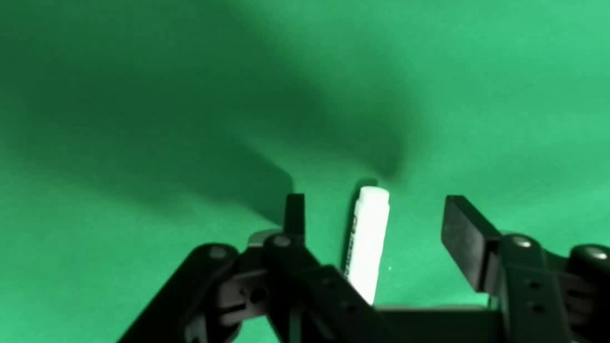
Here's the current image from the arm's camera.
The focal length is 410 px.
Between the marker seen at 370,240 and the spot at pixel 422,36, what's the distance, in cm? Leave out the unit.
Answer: 9.9
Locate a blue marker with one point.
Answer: Not in frame.
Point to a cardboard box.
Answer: No cardboard box in view.
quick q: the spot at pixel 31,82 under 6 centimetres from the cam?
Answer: No.
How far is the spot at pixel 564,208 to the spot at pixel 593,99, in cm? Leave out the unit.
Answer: 6.7
